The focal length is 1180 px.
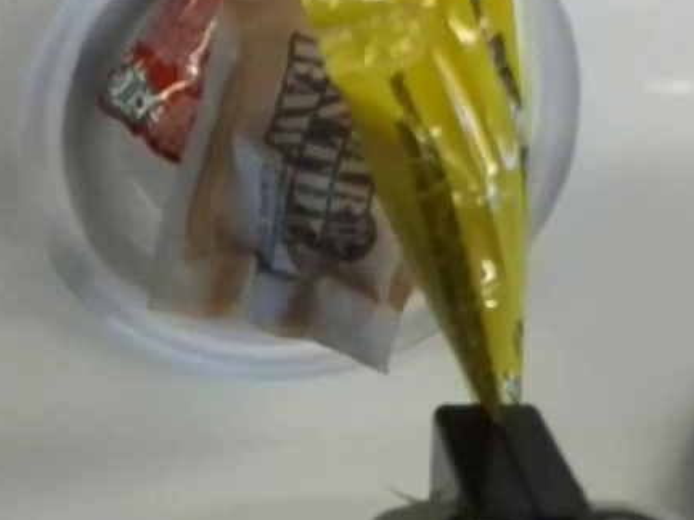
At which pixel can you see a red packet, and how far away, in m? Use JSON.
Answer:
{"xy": [177, 52], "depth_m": 0.192}

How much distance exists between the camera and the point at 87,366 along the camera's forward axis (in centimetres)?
23.0

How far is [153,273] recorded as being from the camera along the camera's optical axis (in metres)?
0.205

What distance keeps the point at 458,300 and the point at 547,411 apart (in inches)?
4.68

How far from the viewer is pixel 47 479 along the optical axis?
0.799 ft

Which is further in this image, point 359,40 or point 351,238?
point 351,238

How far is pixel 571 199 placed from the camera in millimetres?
234

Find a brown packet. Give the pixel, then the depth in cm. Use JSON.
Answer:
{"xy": [275, 180], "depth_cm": 18.3}

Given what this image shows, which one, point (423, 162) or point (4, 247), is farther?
point (4, 247)

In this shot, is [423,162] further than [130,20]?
No

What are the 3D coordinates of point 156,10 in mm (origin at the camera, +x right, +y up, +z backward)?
(-31, 41, -194)

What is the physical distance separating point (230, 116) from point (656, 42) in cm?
8.3

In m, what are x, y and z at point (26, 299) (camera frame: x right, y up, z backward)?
(-0.061, -0.007, -0.219)

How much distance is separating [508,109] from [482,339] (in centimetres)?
2.9

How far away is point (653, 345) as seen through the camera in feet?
0.852

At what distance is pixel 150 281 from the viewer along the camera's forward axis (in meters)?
0.208

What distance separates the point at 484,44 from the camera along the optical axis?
0.148 m

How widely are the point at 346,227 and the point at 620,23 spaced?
0.222 feet

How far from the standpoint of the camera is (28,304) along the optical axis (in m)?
0.219

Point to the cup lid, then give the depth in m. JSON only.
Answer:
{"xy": [113, 195], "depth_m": 0.211}

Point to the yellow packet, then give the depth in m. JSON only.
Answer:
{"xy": [442, 109], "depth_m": 0.146}
